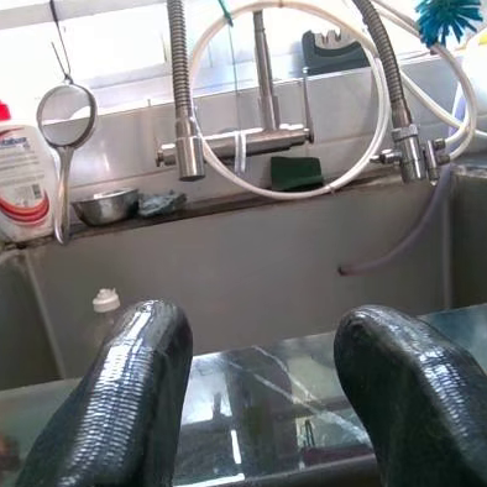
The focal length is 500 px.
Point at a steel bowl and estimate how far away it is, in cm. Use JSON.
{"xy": [106, 207], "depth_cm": 57.7}
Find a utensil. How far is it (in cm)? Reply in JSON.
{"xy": [66, 130], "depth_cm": 59.1}
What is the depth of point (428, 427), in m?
0.066
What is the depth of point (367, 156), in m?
0.583
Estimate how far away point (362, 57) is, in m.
0.623
